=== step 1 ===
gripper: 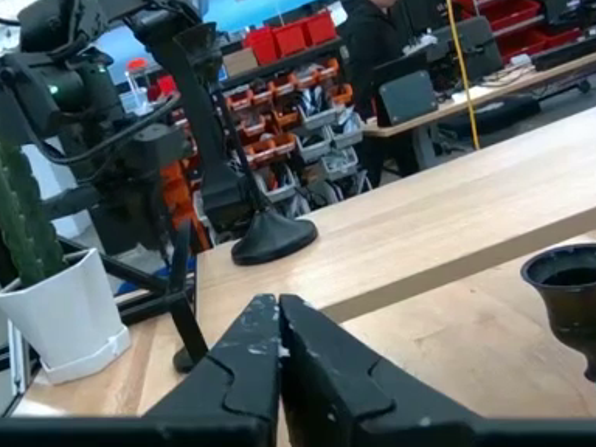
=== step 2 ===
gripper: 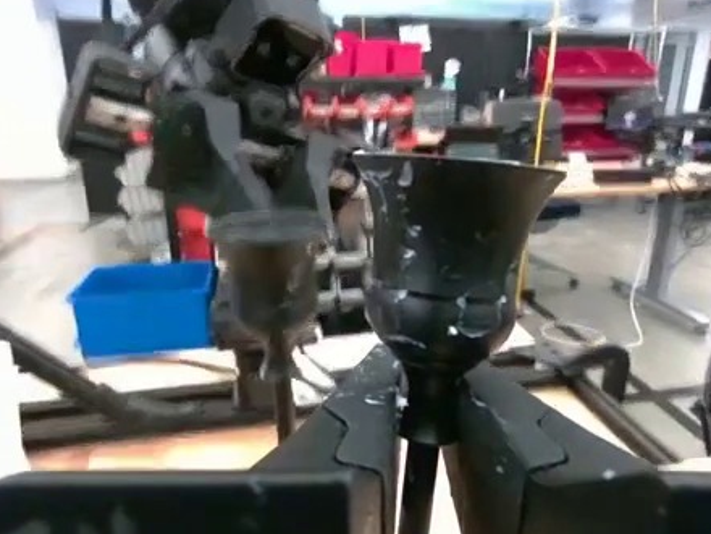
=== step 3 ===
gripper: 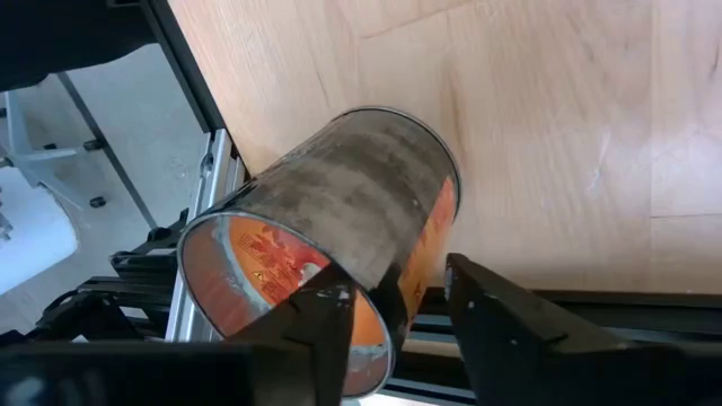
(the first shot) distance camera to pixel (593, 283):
17.2 cm.
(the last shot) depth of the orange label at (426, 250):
13.0 cm.
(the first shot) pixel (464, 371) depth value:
42.6 cm.
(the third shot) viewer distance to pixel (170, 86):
128.5 cm.
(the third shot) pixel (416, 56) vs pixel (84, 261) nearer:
Pixel (416, 56).
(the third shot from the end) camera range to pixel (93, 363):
62.8 cm.
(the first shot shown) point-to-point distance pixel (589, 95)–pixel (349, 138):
277.8 cm.
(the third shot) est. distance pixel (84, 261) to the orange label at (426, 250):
302.0 cm.
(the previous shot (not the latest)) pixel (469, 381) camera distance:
8.4 cm.
